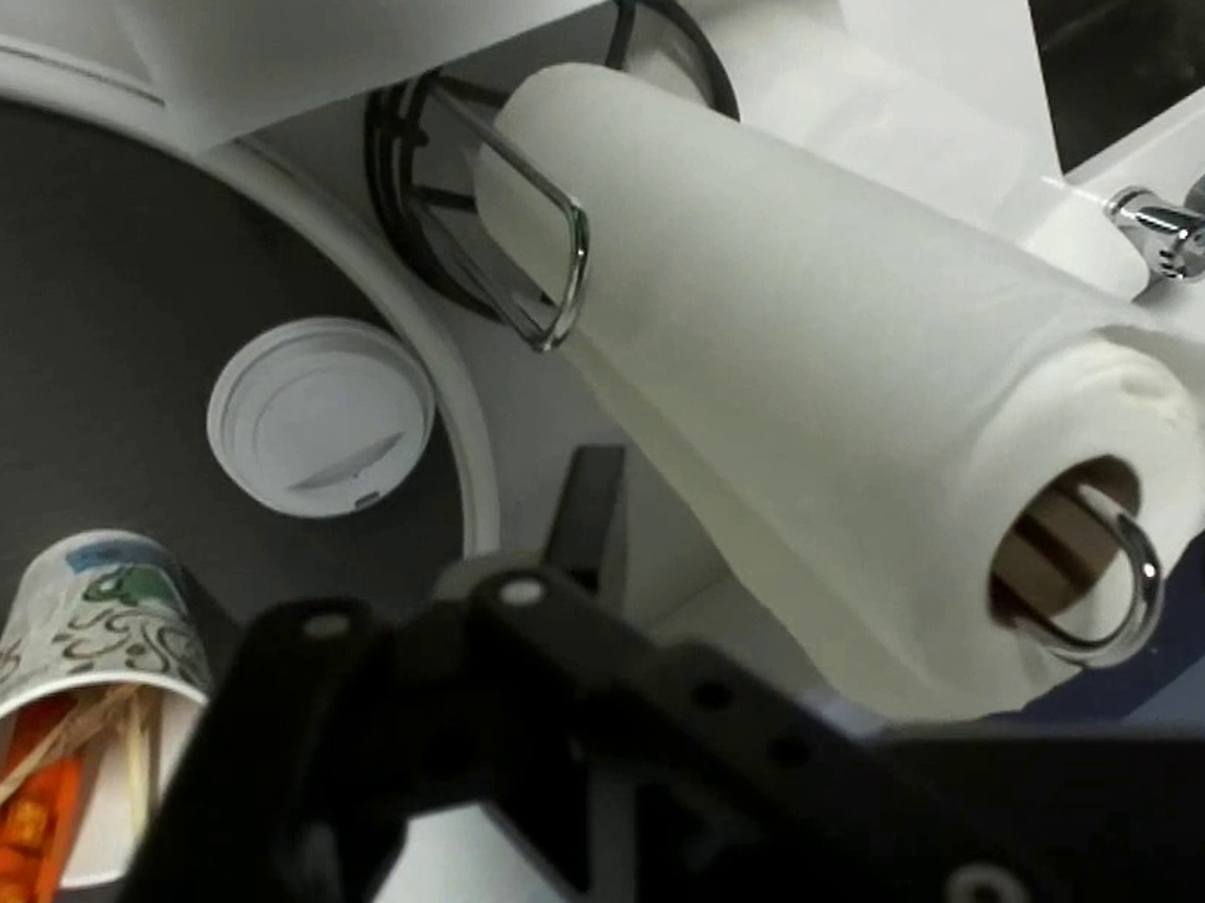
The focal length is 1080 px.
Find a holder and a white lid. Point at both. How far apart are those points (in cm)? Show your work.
Holder: pixel (392, 174), depth ≈ 44.7 cm
White lid: pixel (322, 415), depth ≈ 45.4 cm
Difference in the image plane ≈ 10.4 cm
Depth difference = 45.4 − 44.7 = 0.7 cm
Distance = √(difference in the image plane² + depth difference²) = √(10.4² + 0.7²) = 10.4 cm
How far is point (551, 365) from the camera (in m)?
0.524
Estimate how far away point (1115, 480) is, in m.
0.240
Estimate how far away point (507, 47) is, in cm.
44.9
